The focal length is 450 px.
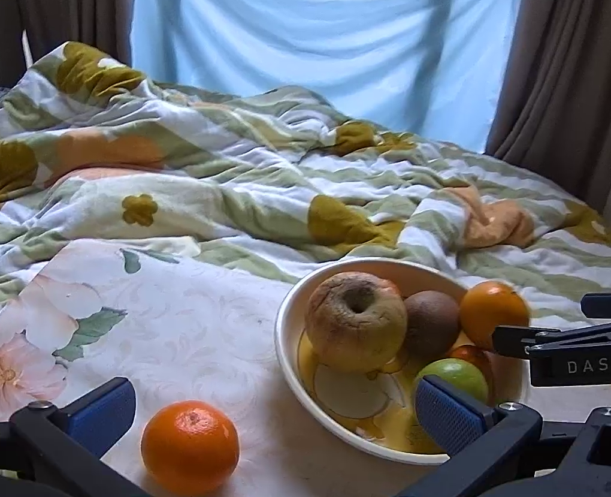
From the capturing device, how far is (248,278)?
0.40 metres

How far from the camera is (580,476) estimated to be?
6.2cm

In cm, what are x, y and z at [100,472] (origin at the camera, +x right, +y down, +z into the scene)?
(-3.6, 3.9, 6.5)

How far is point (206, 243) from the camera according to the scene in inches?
28.74

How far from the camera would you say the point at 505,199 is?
3.357 feet

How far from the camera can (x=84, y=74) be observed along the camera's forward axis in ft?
3.08

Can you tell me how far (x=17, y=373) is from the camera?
0.27m

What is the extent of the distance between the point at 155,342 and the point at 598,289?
83.1 cm

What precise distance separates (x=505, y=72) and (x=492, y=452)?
1.44 meters

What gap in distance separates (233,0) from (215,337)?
136.4cm

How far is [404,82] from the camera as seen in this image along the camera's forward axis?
4.640 ft

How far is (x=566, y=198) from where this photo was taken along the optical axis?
42.61 inches

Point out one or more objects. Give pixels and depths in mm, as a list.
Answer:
- counter [178, 334]: 330 mm
- tangerine [190, 448]: 215 mm

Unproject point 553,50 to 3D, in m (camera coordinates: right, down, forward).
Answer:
(0.743, -0.597, 1.087)

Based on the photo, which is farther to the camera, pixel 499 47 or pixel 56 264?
pixel 499 47

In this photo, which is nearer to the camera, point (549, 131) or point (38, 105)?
point (38, 105)

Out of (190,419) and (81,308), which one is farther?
(81,308)

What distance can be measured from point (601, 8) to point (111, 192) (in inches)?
55.17
